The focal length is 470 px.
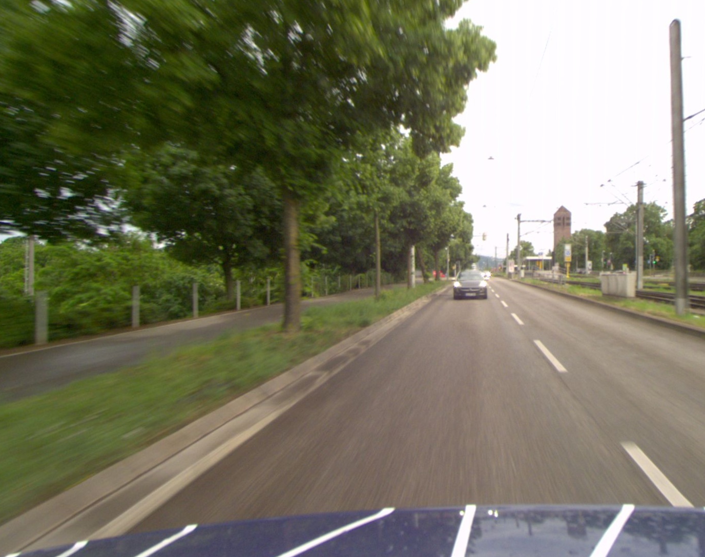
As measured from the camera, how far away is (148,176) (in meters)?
17.5

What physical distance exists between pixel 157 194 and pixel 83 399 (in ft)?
40.9

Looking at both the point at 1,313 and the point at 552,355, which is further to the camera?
the point at 1,313

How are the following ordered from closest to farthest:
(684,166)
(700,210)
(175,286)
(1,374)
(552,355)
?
(552,355) < (1,374) < (684,166) < (175,286) < (700,210)

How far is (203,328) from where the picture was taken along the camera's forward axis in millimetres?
13996

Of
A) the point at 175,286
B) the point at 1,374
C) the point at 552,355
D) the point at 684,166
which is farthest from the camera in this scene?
the point at 175,286

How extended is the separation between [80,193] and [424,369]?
997 centimetres

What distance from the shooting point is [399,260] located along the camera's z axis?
5104 cm

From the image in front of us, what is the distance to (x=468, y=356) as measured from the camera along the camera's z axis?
8.60 metres

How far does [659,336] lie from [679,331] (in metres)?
0.48

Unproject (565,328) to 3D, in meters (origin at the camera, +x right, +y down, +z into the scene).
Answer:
(5.62, 1.34, 11.29)

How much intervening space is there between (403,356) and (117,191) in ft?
28.3

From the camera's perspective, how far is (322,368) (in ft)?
25.4

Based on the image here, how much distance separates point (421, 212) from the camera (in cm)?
2625

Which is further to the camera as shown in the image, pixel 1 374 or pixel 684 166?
pixel 684 166

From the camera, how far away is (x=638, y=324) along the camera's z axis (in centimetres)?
1128

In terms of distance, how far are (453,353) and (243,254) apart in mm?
12158

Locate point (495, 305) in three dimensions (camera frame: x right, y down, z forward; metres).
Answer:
(6.24, 1.15, 19.18)

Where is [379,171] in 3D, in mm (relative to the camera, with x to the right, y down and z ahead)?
(1297, -4309, 19114)

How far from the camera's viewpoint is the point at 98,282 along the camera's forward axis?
40007 mm

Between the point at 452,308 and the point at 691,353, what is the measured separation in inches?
456

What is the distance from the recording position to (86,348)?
11097 mm

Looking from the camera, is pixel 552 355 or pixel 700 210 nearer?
pixel 552 355
